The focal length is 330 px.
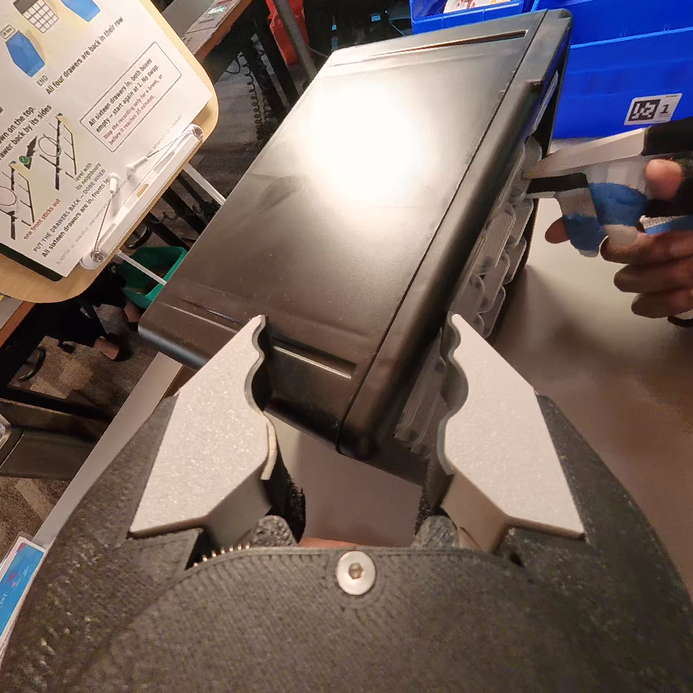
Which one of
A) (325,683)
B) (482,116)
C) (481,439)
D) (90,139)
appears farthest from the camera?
(90,139)

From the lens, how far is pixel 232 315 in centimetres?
16.5

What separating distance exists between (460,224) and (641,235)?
16.1 centimetres

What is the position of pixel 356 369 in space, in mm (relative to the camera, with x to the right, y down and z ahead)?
(4, 10, 129)

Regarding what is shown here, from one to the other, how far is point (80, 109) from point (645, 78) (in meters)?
0.568

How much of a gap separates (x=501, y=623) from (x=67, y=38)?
51.7cm

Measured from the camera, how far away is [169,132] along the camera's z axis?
0.397m

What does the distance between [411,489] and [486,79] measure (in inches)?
11.89

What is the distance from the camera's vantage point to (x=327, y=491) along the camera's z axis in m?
0.324

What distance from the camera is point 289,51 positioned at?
8.529 ft

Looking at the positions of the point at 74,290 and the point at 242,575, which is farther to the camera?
the point at 74,290

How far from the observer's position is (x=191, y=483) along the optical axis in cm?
6.8

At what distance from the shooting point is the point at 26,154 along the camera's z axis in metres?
0.318

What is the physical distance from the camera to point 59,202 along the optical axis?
0.341 meters

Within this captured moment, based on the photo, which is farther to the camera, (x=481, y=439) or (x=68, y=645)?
(x=481, y=439)

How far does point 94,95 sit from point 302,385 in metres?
0.416

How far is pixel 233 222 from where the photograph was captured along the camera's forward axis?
19.9 centimetres

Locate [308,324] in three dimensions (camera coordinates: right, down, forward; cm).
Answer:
(-1.7, -0.9, 14.6)

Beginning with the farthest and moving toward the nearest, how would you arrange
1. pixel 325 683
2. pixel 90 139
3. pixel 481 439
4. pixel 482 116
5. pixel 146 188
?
pixel 146 188 → pixel 90 139 → pixel 482 116 → pixel 481 439 → pixel 325 683

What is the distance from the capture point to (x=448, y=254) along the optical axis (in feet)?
0.453

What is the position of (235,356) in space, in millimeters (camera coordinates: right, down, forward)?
(-36, 4, 107)

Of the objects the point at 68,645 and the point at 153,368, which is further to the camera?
the point at 153,368

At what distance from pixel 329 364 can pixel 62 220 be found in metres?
0.378
